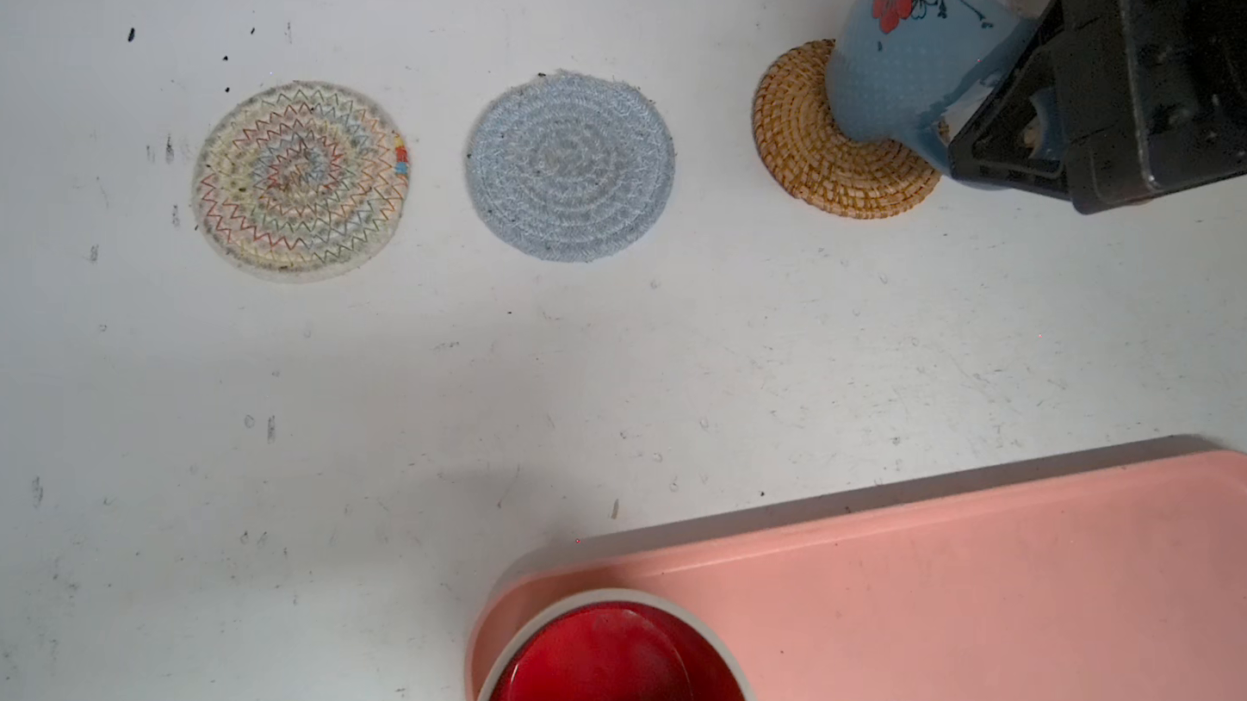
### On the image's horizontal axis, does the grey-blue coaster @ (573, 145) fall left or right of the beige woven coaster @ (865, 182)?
Left

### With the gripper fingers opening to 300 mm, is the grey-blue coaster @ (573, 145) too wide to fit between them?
No

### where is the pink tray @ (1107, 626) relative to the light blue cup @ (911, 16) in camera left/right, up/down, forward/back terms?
Right 98 mm; down 238 mm; forward 21 mm

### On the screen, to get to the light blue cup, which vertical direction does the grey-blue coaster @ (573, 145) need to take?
Up

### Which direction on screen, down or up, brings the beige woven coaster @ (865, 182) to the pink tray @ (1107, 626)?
Down

